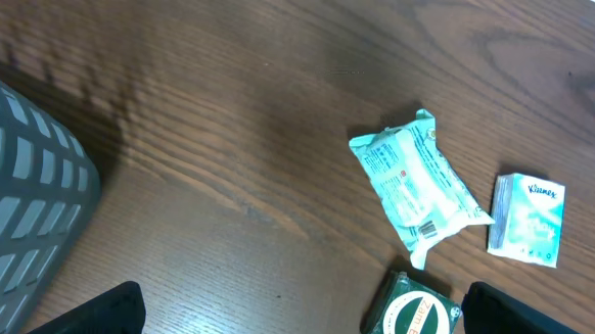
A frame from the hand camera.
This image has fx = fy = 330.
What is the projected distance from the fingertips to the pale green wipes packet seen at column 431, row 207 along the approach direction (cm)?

Roughly 16.5 centimeters.

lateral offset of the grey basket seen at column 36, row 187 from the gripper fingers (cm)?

Around 14.4 centimeters left.

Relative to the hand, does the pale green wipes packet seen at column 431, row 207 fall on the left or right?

I'm going with right.

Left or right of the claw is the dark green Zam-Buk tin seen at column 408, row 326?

Right, no doubt.

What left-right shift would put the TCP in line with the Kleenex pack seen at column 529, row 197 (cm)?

Probably 19.9 centimeters right.

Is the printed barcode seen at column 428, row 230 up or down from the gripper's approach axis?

Shift down.

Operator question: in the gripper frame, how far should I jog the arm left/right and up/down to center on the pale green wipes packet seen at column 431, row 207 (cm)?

You'd move 10.7 centimeters right and 6.5 centimeters down.

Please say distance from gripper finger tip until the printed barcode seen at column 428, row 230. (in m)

Estimated at 0.206 meters.

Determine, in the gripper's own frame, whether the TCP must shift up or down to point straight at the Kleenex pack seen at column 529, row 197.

Shift down.

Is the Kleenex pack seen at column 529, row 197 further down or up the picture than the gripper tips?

The Kleenex pack seen at column 529, row 197 is further up in the picture.

